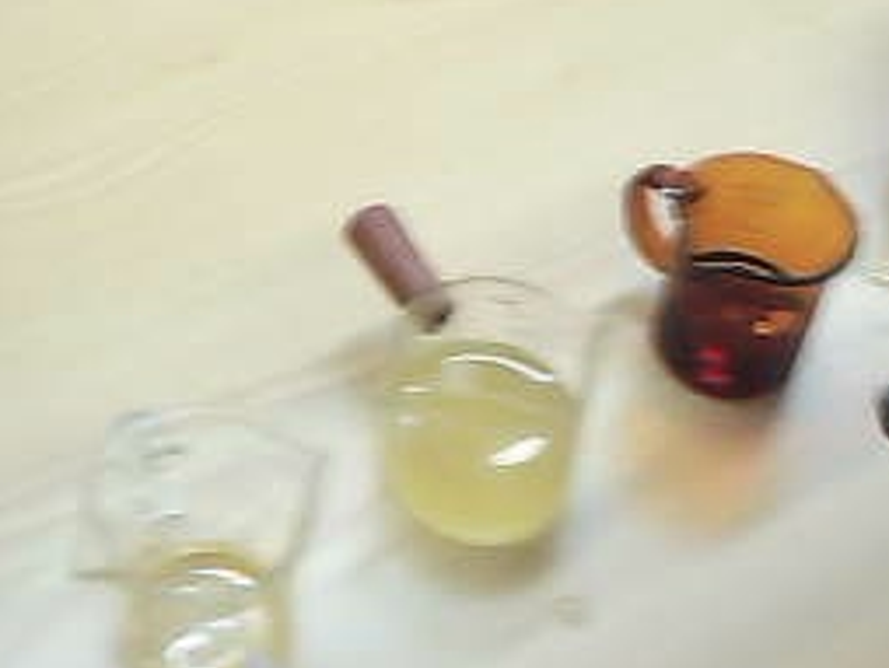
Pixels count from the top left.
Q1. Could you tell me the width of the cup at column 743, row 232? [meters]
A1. roughly 0.06 meters

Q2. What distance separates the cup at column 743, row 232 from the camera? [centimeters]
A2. Somewhere near 51 centimeters.

